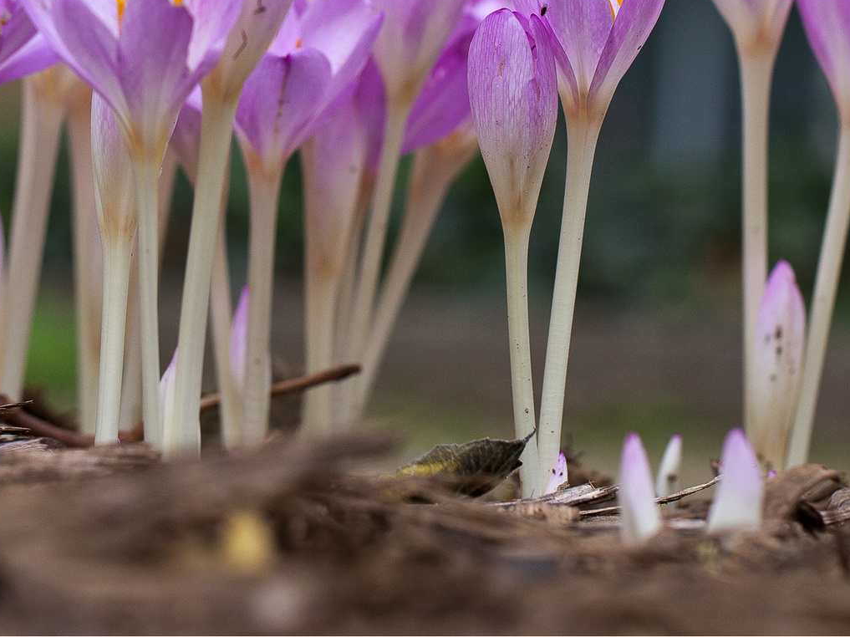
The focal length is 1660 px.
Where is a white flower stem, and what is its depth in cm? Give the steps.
Pixel: (753, 198)
Endpoints: (744, 417), (759, 45)
Size in pixels = sqrt((759 - 744)^2 + (417 - 45)^2) = 372 px
True size ≈ 9.8 cm
Depth = focal length * true size / size in pixels = 1660 * 9.8 / 372 = 43.7 cm
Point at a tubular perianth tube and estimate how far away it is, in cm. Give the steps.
Pixel: (567, 284)
Endpoints: (543, 479), (587, 113)
Size in pixels = sqrt((587 - 543)^2 + (479 - 113)^2) = 369 px
True size ≈ 8.3 cm
Depth = focal length * true size / size in pixels = 1660 * 8.3 / 369 = 37.3 cm
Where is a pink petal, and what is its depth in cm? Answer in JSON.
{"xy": [846, 7], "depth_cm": 41.3}
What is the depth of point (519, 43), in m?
0.350
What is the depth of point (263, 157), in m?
0.394
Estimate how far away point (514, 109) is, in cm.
35.8
